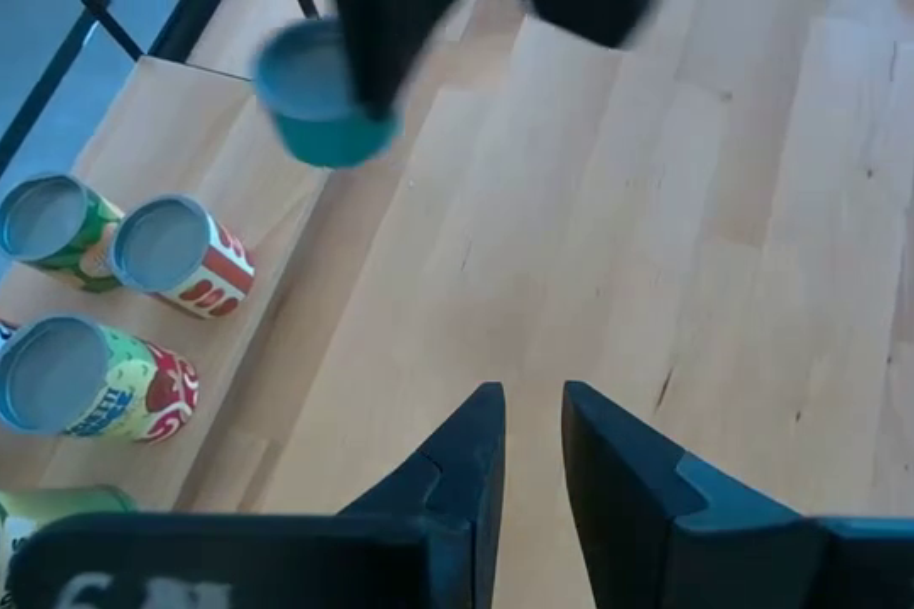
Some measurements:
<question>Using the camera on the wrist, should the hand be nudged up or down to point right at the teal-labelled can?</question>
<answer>up</answer>
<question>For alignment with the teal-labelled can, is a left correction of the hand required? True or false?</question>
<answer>true</answer>
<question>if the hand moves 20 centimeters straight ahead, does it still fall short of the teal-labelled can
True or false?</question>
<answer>false</answer>
